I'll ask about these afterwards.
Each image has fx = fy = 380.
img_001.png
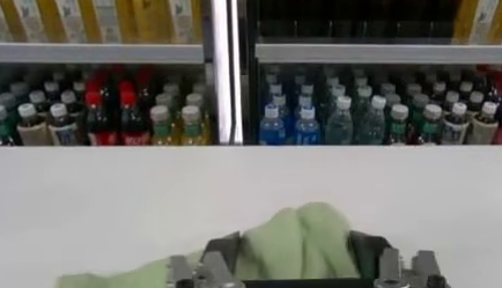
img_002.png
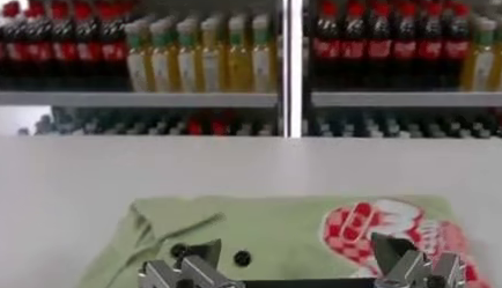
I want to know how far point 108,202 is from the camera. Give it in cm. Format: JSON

{"result_cm": 44.4}

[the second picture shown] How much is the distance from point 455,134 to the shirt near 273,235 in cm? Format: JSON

{"result_cm": 101.8}

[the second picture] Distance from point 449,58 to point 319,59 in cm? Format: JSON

{"result_cm": 35.9}

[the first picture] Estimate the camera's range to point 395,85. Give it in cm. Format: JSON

{"result_cm": 101.0}

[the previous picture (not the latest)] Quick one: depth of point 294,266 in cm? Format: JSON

{"result_cm": 23.6}

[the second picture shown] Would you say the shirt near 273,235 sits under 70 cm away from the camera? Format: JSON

{"result": true}

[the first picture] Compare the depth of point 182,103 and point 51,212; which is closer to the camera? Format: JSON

{"result": "point 51,212"}

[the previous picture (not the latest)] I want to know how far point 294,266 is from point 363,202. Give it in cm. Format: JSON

{"result_cm": 6.6}

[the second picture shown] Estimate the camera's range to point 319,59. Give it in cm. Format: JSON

{"result_cm": 106.6}

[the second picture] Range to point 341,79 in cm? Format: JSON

{"result_cm": 109.3}

